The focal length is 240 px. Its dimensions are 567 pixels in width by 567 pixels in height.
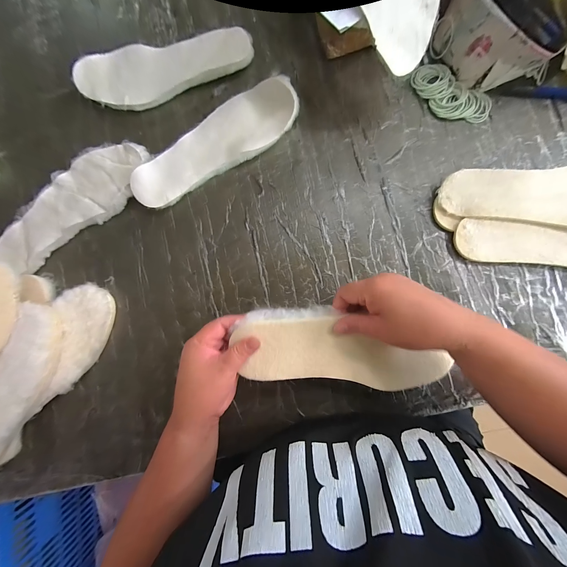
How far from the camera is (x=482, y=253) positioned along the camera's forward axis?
12.52 inches

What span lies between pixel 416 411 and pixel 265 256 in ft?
0.958

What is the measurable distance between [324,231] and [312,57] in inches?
10.66

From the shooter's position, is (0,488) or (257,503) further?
(0,488)

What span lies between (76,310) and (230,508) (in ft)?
1.090

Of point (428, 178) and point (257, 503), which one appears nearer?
point (257, 503)

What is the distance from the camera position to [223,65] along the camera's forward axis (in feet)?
1.202

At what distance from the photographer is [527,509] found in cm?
16.9

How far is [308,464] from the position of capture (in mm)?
205

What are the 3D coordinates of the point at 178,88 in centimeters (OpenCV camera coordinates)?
(-16.4, -30.5, 37.4)

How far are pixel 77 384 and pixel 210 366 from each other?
0.825 ft

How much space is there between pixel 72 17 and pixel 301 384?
708mm

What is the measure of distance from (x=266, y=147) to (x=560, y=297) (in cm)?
44.8

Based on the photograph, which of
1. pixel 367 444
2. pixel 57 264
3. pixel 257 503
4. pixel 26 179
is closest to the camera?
pixel 257 503

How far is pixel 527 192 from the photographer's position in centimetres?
31.2

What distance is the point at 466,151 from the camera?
34.2 cm

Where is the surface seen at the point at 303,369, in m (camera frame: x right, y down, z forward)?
(0.023, 0.098, 0.270)

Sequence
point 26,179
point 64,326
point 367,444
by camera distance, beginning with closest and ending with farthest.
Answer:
point 367,444, point 64,326, point 26,179

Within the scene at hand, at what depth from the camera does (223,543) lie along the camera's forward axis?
17.2 cm

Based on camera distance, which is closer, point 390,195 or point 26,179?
point 390,195

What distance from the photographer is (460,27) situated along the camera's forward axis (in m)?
0.311

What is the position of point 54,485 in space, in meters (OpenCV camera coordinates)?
(-0.331, 0.292, 0.345)

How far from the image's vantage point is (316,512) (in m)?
0.175
